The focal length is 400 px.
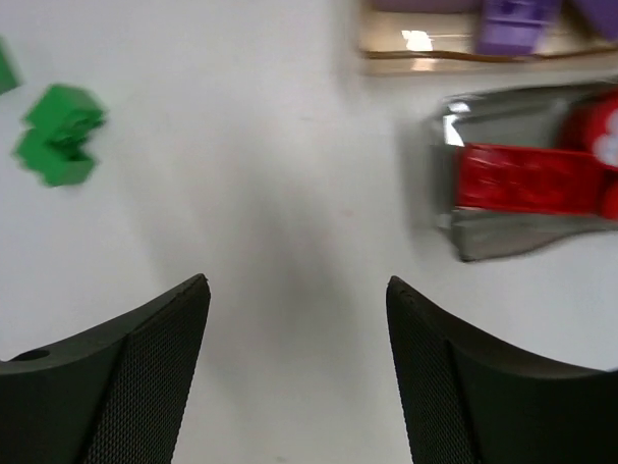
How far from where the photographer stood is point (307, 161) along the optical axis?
26.0 centimetres

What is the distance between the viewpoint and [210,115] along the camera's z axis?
260 millimetres

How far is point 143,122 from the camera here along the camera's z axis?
265 millimetres

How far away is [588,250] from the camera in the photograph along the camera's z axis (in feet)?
0.829

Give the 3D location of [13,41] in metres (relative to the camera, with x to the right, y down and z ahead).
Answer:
(-0.194, -0.125, 0.263)

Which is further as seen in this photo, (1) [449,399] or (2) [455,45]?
(2) [455,45]

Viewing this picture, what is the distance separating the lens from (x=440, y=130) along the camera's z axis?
0.810ft

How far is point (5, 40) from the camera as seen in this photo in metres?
0.264

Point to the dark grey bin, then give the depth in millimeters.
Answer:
[496,233], 234 millimeters

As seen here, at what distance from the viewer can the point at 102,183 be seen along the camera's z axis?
0.907ft

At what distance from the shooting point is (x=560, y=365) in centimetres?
7.3

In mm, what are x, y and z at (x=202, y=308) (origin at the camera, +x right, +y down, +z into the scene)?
(-38, 27, 140)

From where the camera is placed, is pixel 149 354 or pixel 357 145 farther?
pixel 357 145

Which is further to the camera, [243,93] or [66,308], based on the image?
[66,308]

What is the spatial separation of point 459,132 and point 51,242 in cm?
29.2

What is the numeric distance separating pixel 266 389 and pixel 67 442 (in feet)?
0.800

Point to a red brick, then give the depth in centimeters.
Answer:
(526, 178), 20.7 centimeters

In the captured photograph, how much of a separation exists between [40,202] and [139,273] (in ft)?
0.285

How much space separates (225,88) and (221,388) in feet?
0.702
